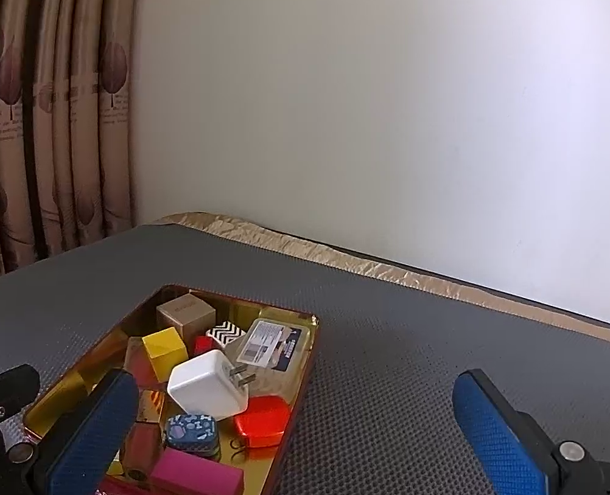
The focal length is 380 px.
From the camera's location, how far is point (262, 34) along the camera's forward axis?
1.966 feet

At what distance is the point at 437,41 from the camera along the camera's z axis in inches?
19.65

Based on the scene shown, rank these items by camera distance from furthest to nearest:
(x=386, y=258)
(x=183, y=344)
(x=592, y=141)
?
(x=386, y=258) → (x=592, y=141) → (x=183, y=344)

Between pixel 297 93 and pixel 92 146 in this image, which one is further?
pixel 92 146

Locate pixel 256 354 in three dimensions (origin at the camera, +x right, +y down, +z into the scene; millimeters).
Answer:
(-42, 93, 313)

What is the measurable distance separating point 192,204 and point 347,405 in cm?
59.6

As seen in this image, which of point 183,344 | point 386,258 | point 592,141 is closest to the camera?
point 183,344

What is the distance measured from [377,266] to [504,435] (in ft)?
1.683

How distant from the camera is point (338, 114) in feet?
1.985

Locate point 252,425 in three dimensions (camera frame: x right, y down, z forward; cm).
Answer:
(-3.9, 13.3, 25.7)

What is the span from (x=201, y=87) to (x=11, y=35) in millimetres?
462

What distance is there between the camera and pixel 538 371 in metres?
0.360

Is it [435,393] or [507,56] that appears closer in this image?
[435,393]

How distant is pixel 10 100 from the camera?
56.3 cm

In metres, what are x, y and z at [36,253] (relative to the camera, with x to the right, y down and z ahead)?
(-0.625, 0.006, 0.711)

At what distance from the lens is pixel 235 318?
36.1 cm

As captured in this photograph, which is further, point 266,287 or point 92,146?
point 92,146

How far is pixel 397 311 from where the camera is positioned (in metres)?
0.462

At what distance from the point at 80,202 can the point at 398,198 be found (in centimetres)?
72.9

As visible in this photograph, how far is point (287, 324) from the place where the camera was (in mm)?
359

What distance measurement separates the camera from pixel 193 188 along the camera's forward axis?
76.1cm

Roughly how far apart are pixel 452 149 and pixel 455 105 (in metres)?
0.073
